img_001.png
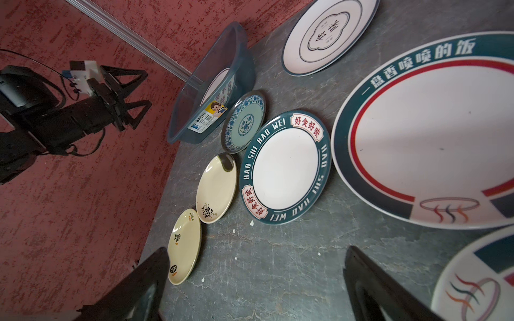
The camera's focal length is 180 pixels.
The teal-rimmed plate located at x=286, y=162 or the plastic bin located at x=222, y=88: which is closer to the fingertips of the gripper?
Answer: teal-rimmed plate
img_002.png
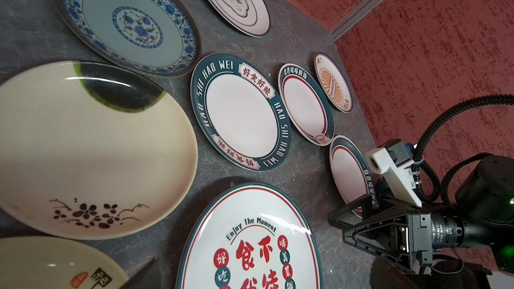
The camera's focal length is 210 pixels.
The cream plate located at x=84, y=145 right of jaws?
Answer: nope
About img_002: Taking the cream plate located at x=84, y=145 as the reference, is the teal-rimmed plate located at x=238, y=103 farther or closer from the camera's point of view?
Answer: farther
